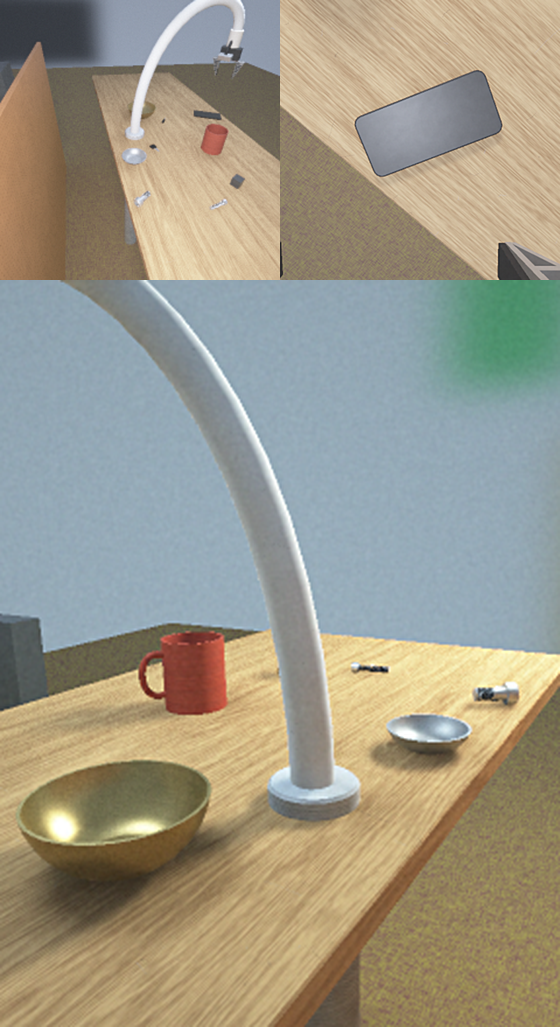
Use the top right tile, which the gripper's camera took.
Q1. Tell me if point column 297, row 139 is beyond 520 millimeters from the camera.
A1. yes

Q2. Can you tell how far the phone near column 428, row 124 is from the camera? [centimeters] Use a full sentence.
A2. The estimated depth of the phone near column 428, row 124 from the camera is 30.6 centimeters.

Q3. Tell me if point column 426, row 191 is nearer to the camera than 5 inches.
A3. no

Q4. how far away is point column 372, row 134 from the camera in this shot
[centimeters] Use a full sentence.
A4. From the viewpoint of this photo, point column 372, row 134 is 30.5 centimeters away.

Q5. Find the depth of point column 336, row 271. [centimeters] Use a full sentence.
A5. Point column 336, row 271 lies at roughly 131.4 centimeters from the camera.

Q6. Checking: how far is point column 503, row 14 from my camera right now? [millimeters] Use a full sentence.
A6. Relative to the camera, point column 503, row 14 sits at a depth of 300 millimeters.

